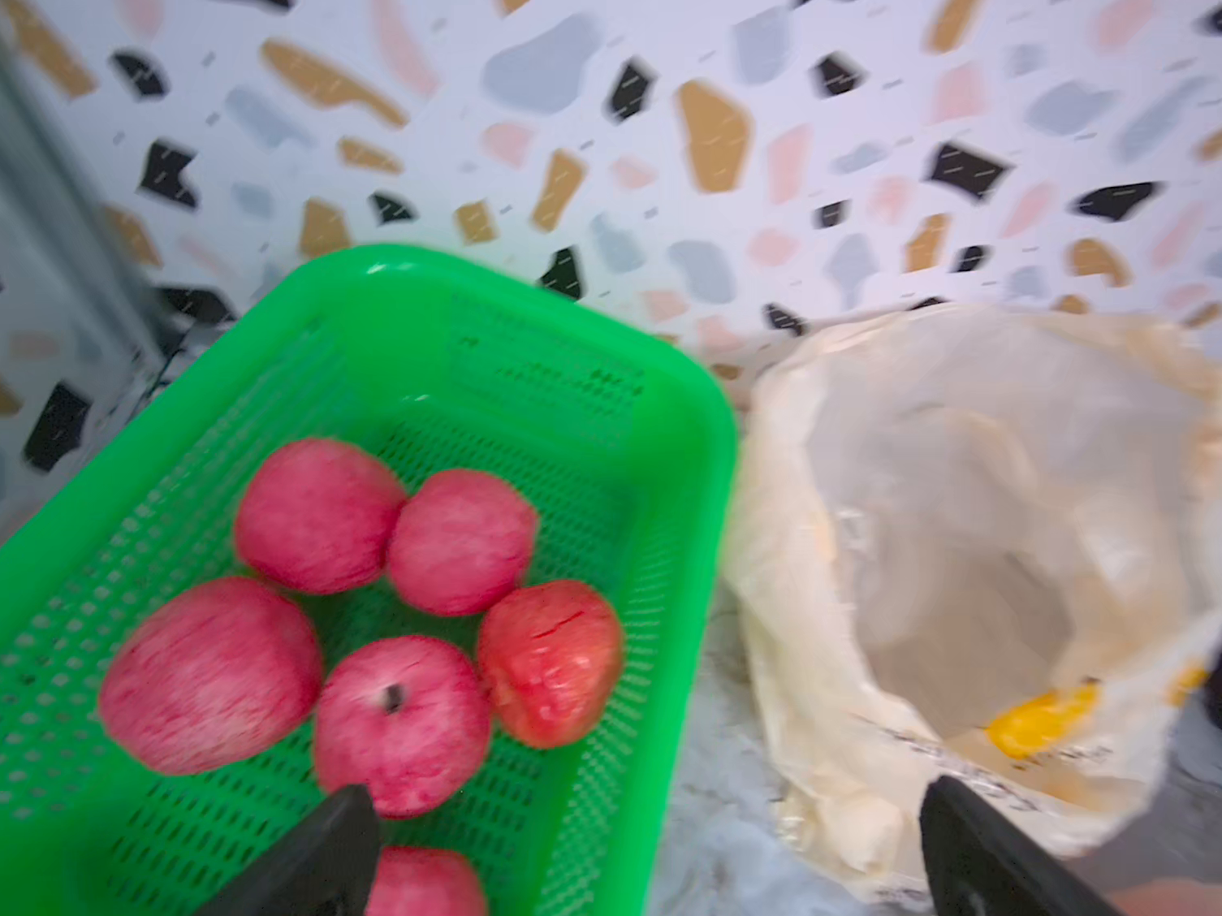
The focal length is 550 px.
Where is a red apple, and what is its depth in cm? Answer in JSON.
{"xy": [401, 734], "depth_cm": 22.6}
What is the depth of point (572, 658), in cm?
26.0
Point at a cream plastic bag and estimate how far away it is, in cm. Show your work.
Location: (1083, 545)
Endpoints: (961, 305), (1083, 850)
Span in the image = √((1083 − 961)² + (850 − 305)²) = 558 px
Real span ≈ 31.0 cm
Distance from the camera = focal length × real span ÷ span in the image = 550 × 31.0 ÷ 558 = 30.6 cm
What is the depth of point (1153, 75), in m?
0.294
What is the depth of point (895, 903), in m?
0.306
